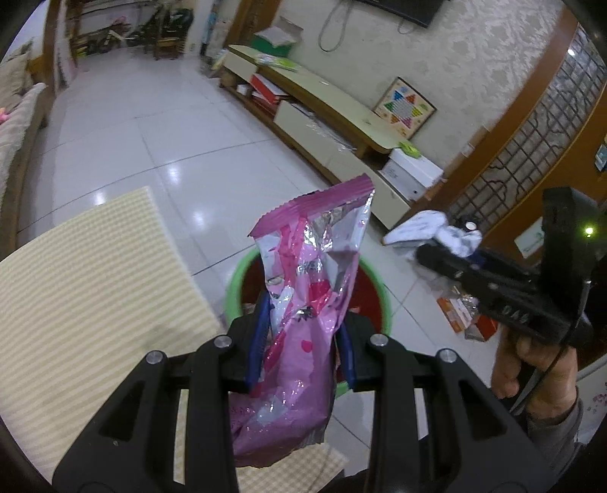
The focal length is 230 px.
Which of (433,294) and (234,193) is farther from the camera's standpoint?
(433,294)

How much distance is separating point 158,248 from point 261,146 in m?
1.159

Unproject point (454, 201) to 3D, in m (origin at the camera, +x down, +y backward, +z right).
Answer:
(-0.207, -1.117, 0.866)

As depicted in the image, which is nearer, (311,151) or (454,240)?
(454,240)

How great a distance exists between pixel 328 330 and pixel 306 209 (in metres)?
0.056

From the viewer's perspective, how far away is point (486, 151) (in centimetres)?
86.6

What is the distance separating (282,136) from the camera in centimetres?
137.5

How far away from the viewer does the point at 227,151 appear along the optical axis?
116.0 centimetres

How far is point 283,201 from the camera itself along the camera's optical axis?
1097mm

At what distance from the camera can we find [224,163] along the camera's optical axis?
1.103m

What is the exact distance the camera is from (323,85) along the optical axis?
4.150ft

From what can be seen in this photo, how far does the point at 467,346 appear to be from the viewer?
1.015m

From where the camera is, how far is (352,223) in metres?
0.100

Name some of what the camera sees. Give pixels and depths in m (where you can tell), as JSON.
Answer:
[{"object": "yellow-checked table", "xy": [87, 273]}, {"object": "bin", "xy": [237, 281], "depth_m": 0.268}, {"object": "tiled floor", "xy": [159, 125], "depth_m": 1.103}, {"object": "pink foil wrapper", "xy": [307, 288], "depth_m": 0.094}]

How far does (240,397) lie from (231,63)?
79.63 inches

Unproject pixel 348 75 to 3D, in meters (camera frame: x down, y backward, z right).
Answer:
(-1.094, -1.272, 0.308)

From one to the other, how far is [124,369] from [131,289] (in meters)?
0.105

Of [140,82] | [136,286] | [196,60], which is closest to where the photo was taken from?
[136,286]
